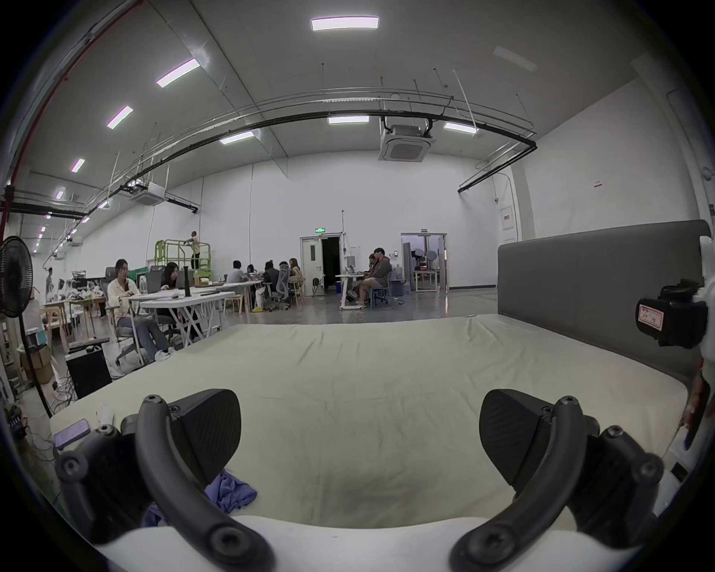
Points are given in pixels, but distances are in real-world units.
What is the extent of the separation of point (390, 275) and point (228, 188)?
709.0cm

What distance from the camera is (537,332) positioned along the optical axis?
833mm

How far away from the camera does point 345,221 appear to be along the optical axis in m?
6.955

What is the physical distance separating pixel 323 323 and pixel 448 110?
5.887 m

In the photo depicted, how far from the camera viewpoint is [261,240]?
22.639 feet

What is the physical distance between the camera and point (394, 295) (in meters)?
6.139

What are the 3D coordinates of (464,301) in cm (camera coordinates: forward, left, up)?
(495.9, -271.8, -36.5)

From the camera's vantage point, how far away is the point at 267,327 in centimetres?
131.7

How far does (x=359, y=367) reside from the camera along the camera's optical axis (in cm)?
72.8

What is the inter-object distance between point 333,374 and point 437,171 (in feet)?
27.258

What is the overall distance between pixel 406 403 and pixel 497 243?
868.9 cm

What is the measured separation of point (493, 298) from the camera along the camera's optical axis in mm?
4916

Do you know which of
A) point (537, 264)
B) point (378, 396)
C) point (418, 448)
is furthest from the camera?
point (537, 264)

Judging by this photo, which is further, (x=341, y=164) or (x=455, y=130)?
(x=341, y=164)

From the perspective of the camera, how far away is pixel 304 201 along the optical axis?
686.3cm

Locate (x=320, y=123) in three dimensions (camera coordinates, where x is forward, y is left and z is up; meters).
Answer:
(5.030, 1.124, 4.833)

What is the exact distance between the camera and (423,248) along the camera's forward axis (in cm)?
728.5

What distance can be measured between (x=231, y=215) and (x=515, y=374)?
28.464ft

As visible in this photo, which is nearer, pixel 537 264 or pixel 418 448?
pixel 418 448

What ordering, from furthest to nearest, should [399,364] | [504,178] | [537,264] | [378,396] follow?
[504,178] > [537,264] > [399,364] > [378,396]

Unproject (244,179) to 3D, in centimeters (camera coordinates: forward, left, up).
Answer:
(669.8, 434.8, 409.2)

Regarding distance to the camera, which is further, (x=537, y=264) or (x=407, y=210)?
(x=407, y=210)

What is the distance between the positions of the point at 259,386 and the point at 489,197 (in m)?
9.264
